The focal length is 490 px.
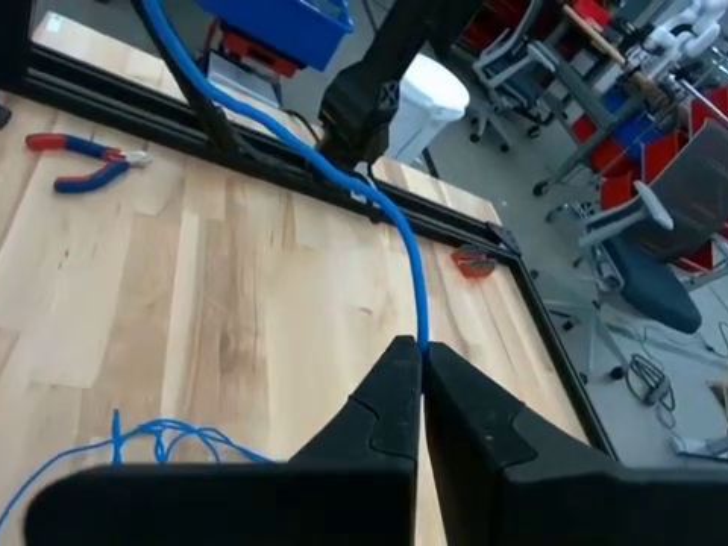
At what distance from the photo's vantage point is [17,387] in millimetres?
330

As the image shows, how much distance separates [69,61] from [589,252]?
6.892ft

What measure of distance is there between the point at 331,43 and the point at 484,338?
1579 millimetres

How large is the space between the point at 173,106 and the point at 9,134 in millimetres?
175

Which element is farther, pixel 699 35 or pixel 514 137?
pixel 514 137

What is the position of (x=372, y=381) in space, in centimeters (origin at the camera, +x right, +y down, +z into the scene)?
(0.1, 1.8, 8.2)

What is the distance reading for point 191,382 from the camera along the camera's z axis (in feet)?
1.305

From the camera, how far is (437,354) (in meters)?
0.096

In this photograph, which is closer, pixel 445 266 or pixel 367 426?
pixel 367 426

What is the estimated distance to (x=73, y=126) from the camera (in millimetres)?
505

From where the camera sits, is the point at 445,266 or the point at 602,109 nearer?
the point at 445,266

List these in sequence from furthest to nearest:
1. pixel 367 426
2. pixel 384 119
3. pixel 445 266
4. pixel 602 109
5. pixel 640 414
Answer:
pixel 602 109 > pixel 640 414 > pixel 445 266 > pixel 384 119 > pixel 367 426

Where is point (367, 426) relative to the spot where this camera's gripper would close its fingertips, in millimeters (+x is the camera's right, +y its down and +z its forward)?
(-13, 2, -43)

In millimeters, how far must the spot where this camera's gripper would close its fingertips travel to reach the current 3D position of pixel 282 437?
332

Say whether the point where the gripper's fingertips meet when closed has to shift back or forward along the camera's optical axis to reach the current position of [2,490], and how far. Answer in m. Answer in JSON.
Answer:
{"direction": "forward", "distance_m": 0.183}

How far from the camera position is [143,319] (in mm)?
410

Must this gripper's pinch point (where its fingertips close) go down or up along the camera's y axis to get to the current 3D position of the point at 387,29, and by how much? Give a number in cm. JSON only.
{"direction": "up", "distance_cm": 27.9}

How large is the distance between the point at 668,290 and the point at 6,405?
7.539ft

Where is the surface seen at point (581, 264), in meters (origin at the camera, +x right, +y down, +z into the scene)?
(1.381, -0.053, 3.072)

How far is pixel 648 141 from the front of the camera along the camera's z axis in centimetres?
301.6

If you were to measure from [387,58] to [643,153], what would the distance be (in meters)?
2.942

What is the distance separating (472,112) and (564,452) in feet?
12.583

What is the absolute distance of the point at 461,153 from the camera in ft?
10.470

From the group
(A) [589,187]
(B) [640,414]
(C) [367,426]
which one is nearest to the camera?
(C) [367,426]

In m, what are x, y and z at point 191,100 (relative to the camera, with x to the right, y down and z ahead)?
(-0.184, -0.184, 0.527)

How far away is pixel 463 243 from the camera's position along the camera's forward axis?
0.773 m

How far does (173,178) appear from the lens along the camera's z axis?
533mm
